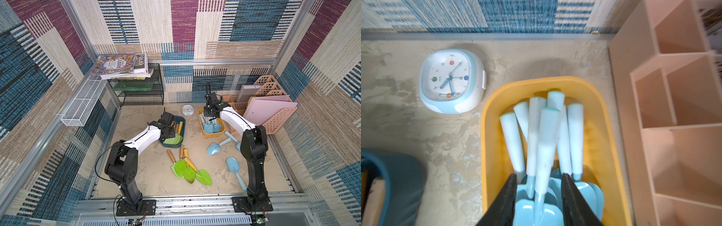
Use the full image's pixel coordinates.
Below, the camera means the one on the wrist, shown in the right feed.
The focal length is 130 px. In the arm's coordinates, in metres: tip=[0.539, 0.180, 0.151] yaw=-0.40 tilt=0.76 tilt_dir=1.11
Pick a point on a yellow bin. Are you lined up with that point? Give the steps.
Yellow bin: at (486, 147)
Where the gripper would land, going straight down: (536, 170)
Offset right in the picture ≈ -0.065 m
Offset up in the picture ≈ 0.027 m
Picture right, in the arm's axes = (cos(yaw), sin(yaw)) = (cos(-0.40), sin(-0.40)) = (0.921, -0.389)
Picture up, in the arm's axes = (-sin(yaw), cos(yaw)) = (0.389, 0.921)
Move = offset right × picture right + offset up × picture up = -0.065 × (0.921, -0.389) + 0.027 × (0.389, 0.921) = (-0.049, 0.050) m
Target = tip + move = (0.539, 0.180) + (-0.049, 0.050) = (0.490, 0.230) m
Length of the move = √((-0.049)² + 0.050²) = 0.070 m
Lined up (within 0.02 m)? 0.070 ≥ 0.02, so no
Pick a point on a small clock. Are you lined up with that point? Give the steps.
Small clock: at (452, 81)
Where the gripper would land, going straight down: (536, 170)
Offset right in the picture ≈ -0.141 m
Offset up in the picture ≈ 0.125 m
Picture right, in the arm's axes = (cos(yaw), sin(yaw)) = (cos(-0.40), sin(-0.40)) = (0.921, -0.389)
Picture up, in the arm's axes = (-sin(yaw), cos(yaw)) = (0.389, 0.921)
Move = offset right × picture right + offset up × picture up = -0.141 × (0.921, -0.389) + 0.125 × (0.389, 0.921) = (-0.081, 0.170) m
Target = tip + move = (0.539, 0.180) + (-0.081, 0.170) = (0.458, 0.350) m
Length of the move = √((-0.081)² + 0.170²) = 0.188 m
Lined up (within 0.02 m)? 0.188 ≥ 0.02, so no
